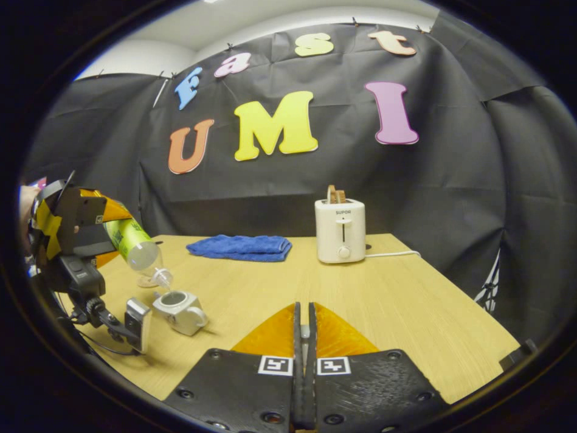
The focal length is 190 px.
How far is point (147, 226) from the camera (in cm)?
87.9
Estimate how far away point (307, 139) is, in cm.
66.5
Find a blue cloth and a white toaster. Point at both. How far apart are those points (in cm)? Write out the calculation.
Blue cloth: pixel (264, 249), depth ≈ 55.8 cm
White toaster: pixel (340, 217), depth ≈ 45.3 cm
Offset in the image plane ≈ 23.1 cm
Depth offset = 55.8 - 45.3 = 10.5 cm
Total distance = √(offset in the image plane² + depth offset²) = √(23.1² + 10.5²) = 25.4 cm
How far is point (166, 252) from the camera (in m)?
0.580
